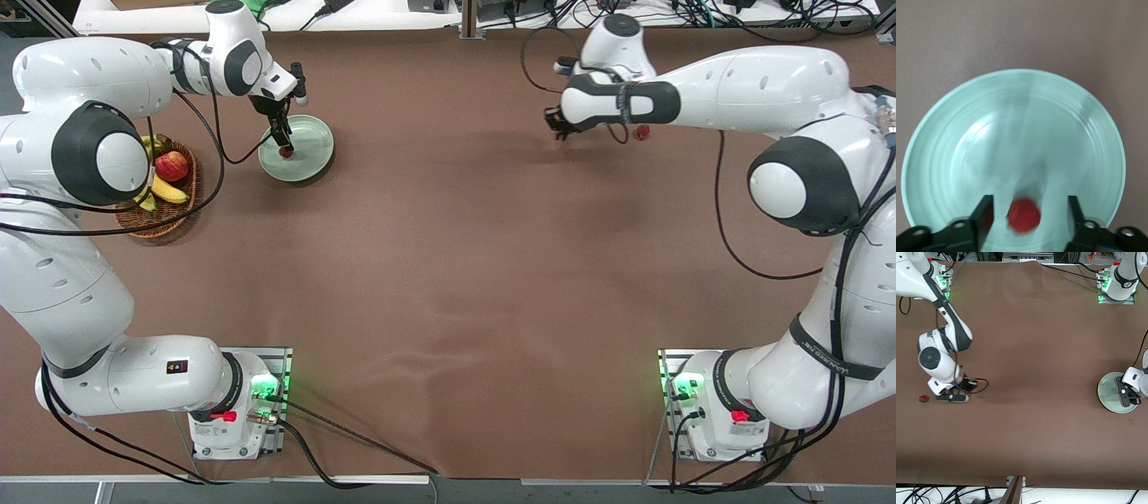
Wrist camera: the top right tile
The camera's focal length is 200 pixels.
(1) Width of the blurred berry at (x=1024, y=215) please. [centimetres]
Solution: 3.2 centimetres
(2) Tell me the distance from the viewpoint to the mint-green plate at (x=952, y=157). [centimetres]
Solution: 18.5 centimetres
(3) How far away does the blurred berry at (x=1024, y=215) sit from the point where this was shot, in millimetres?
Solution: 190 millimetres
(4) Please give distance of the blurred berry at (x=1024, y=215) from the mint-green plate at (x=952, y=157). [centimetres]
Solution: 8.5 centimetres
